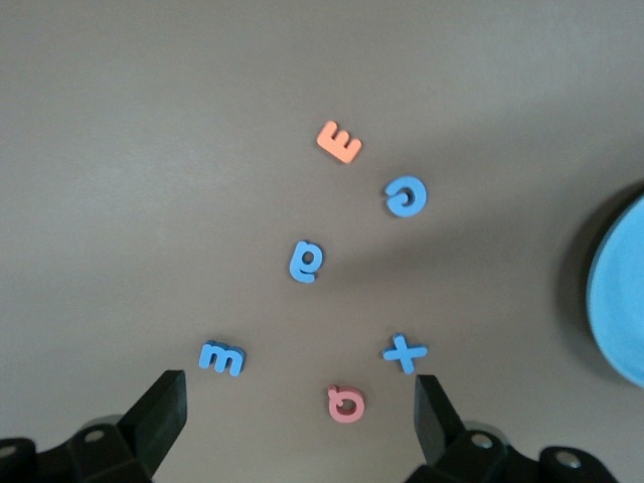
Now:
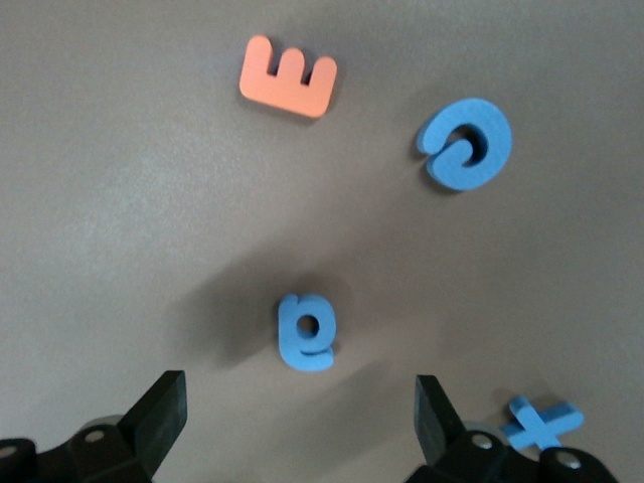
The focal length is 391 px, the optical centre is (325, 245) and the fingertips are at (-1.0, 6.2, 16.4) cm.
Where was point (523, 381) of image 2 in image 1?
[403, 325]
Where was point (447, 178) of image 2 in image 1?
[393, 209]
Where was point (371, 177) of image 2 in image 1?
[360, 197]
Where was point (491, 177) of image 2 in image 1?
[413, 214]
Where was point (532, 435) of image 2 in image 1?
[399, 354]
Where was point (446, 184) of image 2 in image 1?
[393, 211]
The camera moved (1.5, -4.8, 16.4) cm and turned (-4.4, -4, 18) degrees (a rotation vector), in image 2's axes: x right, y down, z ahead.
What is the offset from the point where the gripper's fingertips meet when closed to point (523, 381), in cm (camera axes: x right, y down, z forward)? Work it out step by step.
In image 1: (403, 325)
Lens distortion: small
With the camera's turn undone = (403, 325) rotated by (4.4, 4, -18) degrees = (447, 263)
Disparity in y = 263 − 381 = -118 px
Pixels from centre = 263 − 245 = 18 px
Depth = (focal length × move down − pixels from centre × move ahead) ÷ disparity = (391 × (-4.8) − 18 × 16.4) ÷ (-118) = (-1876.8 − 295.2) ÷ (-118) = -2172 ÷ (-118) = 18.4 cm
Right of the camera = (x − centre x) × depth ÷ focal length = (523 − 325) × 18.4 ÷ 391 = 9.3 cm
Down from the camera = (y − centre y) × depth ÷ focal length = (381 − 245) × 18.4 ÷ 391 = 6.4 cm
From the fingertips = (right, down, depth) − fingertips = (9.3, 6.4, 18.4) − (-1.0, 6.2, 16.4) = (10.3, 0.2, 2.0) cm
Would the fingertips close on that exact spot? no
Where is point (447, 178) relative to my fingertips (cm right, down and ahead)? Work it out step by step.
In image 1: (393, 209)
Lens distortion: small
With the camera's turn undone = (393, 209) rotated by (4.4, 4, -18) degrees = (402, 154)
Disparity in x = 402 − 447 = -45 px
Pixels from centre = 402 − 325 = 77 px
Depth = (focal length × move right − pixels from centre × move ahead) ÷ disparity = (391 × 1.5 − 77 × 16.4) ÷ (-45) = (586.5 − 1262.8) ÷ (-45) = -676.3 ÷ (-45) = 15.0 cm
Right of the camera = (x − centre x) × depth ÷ focal length = (447 − 325) × 15.0 ÷ 391 = 4.7 cm
Down from the camera = (y − centre y) × depth ÷ focal length = (178 − 245) × 15.0 ÷ 391 = -2.6 cm
From the fingertips = (right, down, depth) − fingertips = (4.7, -2.6, 15.0) − (-1.0, 6.2, 16.4) = (5.7, -8.8, -1.4) cm
Would the fingertips close on that exact spot? no
